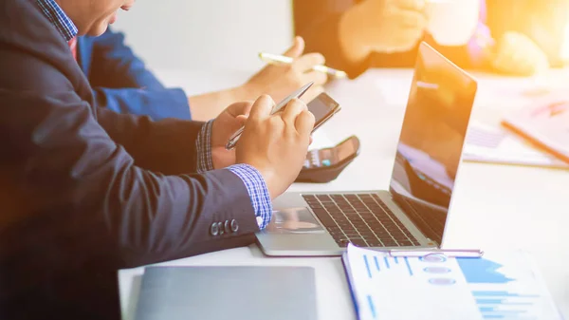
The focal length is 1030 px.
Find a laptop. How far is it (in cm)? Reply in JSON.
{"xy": [408, 178], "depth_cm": 137.7}
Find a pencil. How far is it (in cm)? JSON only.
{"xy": [289, 61], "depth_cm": 186.2}
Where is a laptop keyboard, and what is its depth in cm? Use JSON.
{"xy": [359, 220], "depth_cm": 132.7}
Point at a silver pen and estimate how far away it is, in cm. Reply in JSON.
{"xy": [273, 111], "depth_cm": 134.7}
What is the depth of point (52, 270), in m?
1.204
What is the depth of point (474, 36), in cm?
214.6
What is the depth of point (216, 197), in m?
1.237
